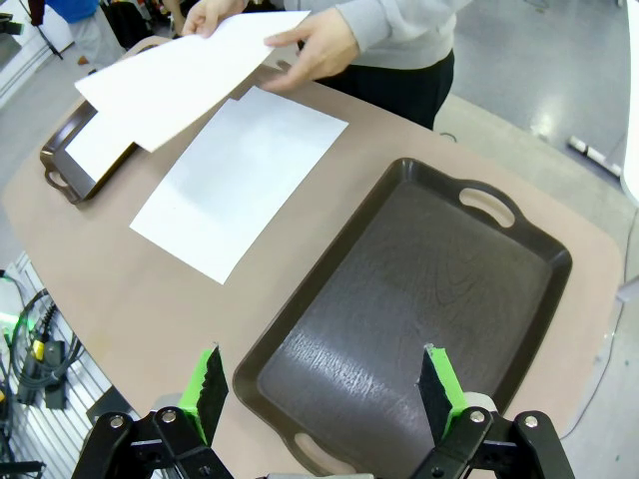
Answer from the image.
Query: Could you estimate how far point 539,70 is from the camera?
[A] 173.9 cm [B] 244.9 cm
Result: [A]
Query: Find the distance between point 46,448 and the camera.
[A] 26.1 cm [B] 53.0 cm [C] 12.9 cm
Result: [B]
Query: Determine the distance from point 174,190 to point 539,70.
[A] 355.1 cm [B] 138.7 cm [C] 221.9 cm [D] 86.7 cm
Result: [C]
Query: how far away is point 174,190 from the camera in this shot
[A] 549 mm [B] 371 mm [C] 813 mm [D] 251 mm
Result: [A]
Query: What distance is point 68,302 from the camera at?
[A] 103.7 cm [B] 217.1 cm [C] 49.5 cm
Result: [C]
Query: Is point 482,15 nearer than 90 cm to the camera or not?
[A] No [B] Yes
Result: [A]
